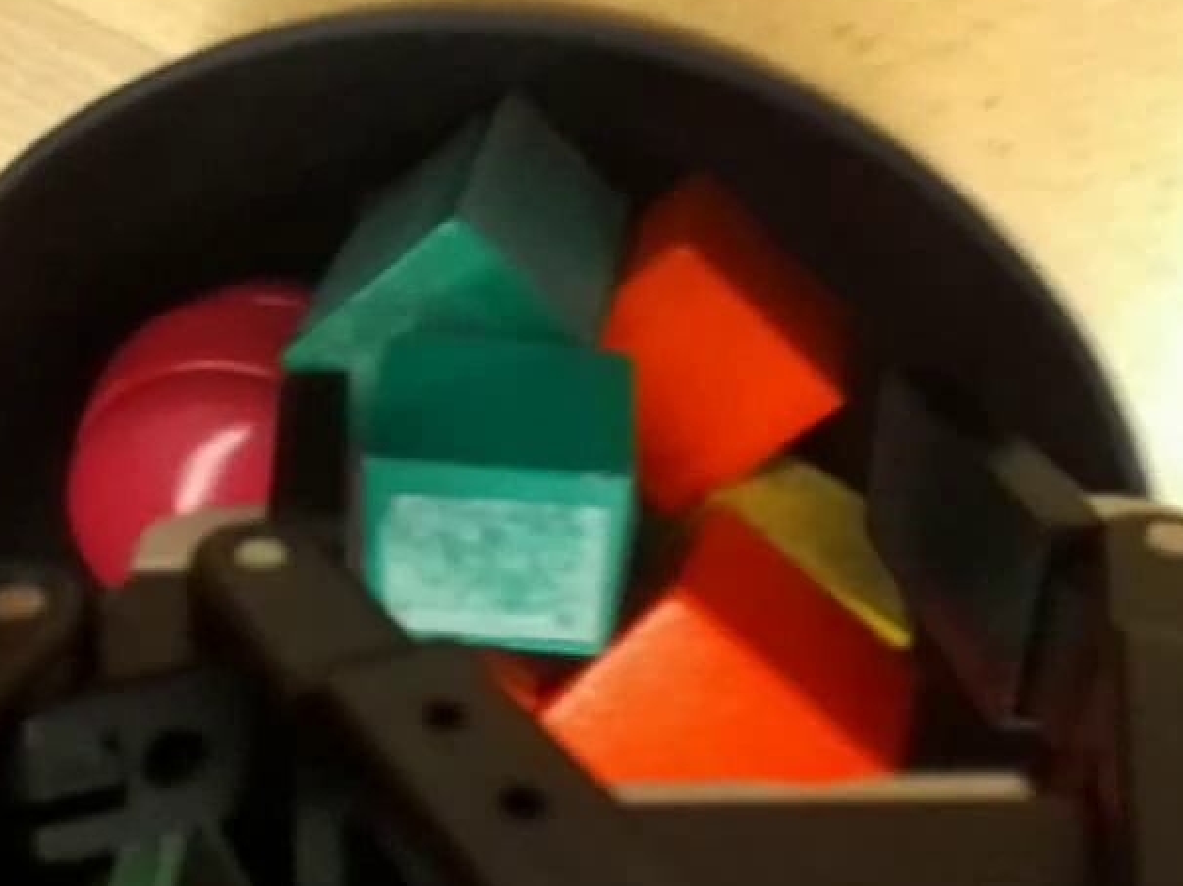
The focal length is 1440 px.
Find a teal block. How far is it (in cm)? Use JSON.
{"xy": [500, 417], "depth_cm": 18.0}
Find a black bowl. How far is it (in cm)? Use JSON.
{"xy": [195, 191], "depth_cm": 21.7}
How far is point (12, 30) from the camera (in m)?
0.244
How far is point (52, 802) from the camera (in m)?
0.113
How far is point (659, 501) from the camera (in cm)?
21.2
